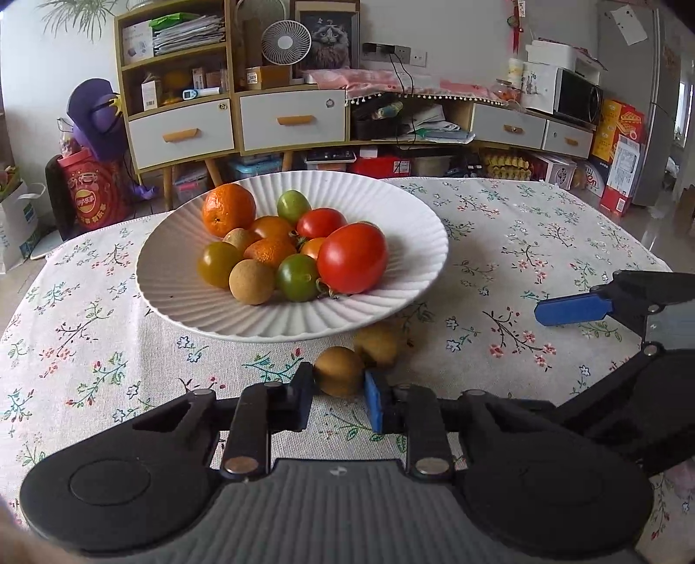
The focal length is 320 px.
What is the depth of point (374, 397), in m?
0.109
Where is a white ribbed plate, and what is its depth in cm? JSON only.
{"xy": [170, 283], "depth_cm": 17.9}
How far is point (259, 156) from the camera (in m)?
1.110
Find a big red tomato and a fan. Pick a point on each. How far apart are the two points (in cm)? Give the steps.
Big red tomato: at (353, 255), depth ≈ 16.2 cm
Fan: at (286, 42), depth ≈ 87.0 cm
Gap across the image ≈ 89.8 cm
Depth gap = 87.0 − 16.2 = 70.8 cm
Straight-line distance = √(gap across the image² + depth gap²) = √(89.8² + 70.8²) = 114.4 cm
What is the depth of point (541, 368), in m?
0.168
